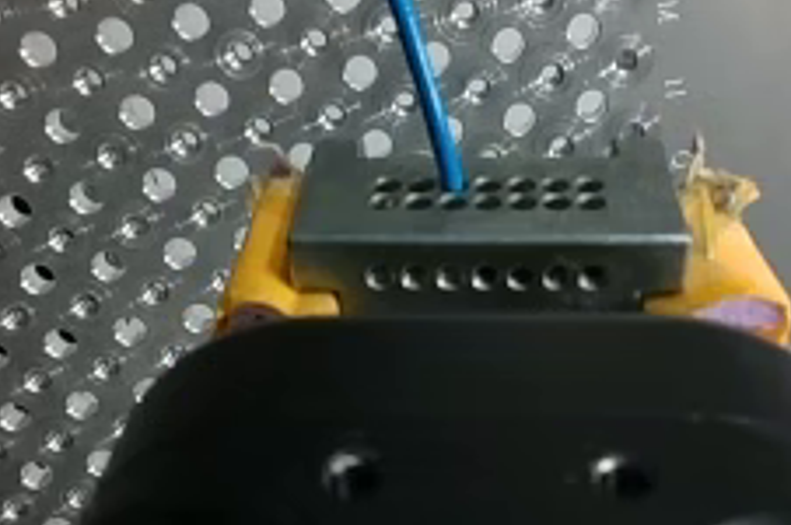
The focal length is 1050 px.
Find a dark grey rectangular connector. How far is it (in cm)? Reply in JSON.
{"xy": [561, 239], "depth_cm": 12.5}
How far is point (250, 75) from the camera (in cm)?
27.8
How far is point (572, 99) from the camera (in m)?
0.285
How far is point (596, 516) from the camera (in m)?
0.068
